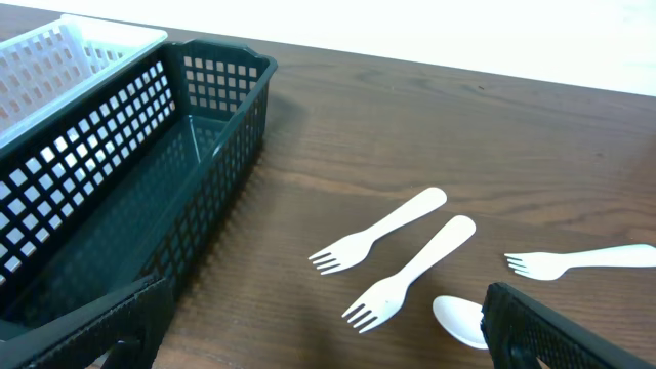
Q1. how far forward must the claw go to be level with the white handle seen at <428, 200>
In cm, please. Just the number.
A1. 22.1

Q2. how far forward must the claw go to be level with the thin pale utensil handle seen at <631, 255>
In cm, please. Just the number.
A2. 17.5

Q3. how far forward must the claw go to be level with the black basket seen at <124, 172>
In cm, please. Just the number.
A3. 21.0

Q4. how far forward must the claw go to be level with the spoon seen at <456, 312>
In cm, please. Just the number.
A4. 11.3

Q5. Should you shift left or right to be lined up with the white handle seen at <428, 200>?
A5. right

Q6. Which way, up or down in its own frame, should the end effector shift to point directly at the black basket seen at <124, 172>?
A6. down

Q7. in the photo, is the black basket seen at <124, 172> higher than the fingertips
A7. yes

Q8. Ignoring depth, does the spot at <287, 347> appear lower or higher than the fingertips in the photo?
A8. lower

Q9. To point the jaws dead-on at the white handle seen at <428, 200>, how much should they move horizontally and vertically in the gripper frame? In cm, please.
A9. 10.1 to the right, 8.1 down

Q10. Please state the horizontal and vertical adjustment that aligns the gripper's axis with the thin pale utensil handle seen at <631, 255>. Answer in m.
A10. 0.277 to the right, 0.113 down

